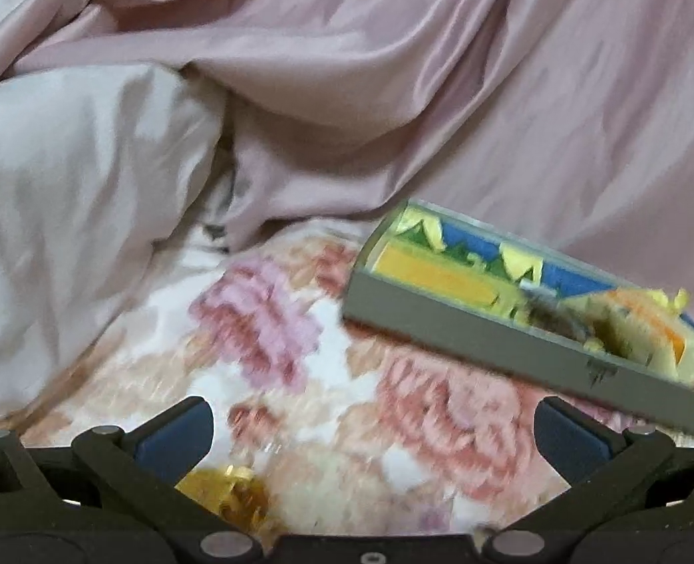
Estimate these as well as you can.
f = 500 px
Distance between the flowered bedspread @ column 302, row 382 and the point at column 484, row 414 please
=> They're about 13.4 centimetres apart.
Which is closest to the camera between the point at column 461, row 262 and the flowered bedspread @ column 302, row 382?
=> Looks like the flowered bedspread @ column 302, row 382.
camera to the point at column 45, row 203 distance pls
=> Looks like 24.1 centimetres.
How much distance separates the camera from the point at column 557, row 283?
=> Looks like 52.3 centimetres.
